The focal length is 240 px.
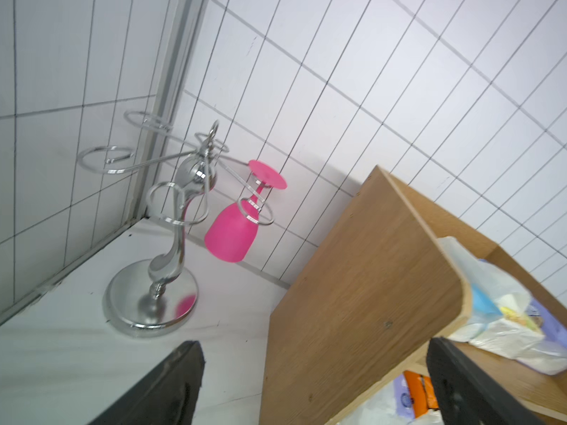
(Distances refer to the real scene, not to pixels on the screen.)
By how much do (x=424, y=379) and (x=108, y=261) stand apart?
57.4cm

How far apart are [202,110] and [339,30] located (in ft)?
0.991

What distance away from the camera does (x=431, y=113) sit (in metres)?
0.450

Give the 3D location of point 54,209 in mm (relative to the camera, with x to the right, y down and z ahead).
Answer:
(-343, -5, 395)

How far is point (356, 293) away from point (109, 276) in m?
0.456

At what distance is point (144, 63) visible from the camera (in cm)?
42.0

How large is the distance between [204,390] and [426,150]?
0.589 m

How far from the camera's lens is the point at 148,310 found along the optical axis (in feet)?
1.440

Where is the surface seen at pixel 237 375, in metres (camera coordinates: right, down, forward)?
(-0.079, 0.276, 0.440)

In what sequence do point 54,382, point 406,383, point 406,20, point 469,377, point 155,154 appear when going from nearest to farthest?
point 469,377 < point 406,383 < point 54,382 < point 406,20 < point 155,154

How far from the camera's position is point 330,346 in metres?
0.297

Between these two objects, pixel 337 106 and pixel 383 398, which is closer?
pixel 383 398

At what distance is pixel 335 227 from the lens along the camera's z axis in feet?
1.393

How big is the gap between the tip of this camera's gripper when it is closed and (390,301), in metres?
0.174

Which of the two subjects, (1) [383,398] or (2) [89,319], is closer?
(1) [383,398]

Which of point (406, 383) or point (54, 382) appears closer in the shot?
point (406, 383)

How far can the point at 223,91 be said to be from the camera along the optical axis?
0.493 meters

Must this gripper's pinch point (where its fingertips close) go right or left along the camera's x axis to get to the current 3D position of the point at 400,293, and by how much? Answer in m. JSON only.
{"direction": "right", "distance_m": 0.107}

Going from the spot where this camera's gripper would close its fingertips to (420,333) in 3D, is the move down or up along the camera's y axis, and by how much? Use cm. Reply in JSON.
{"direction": "down", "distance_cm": 4.4}

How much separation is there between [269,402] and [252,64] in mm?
561

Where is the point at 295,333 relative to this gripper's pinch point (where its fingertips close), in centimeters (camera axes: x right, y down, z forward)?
(1.3, 14.1, 30.7)

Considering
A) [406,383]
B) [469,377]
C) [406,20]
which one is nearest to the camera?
[469,377]

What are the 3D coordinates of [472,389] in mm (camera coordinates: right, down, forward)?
(53, 46, 61)

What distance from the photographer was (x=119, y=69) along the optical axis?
377 mm

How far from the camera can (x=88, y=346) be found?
1.255 ft

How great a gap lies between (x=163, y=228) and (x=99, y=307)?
22.0cm

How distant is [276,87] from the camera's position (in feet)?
1.551
